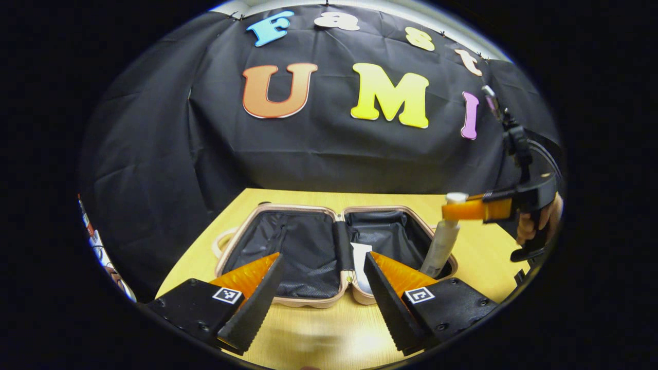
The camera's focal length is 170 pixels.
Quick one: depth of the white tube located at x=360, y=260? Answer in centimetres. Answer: 31 centimetres.
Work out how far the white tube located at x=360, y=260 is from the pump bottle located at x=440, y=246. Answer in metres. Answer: 0.17 metres.
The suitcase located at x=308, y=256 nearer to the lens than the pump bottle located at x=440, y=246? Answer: Nope.
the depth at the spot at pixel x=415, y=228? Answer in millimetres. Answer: 379 millimetres.
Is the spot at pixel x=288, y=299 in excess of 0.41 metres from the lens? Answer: Nope.
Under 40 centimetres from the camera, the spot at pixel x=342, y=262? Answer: Yep.
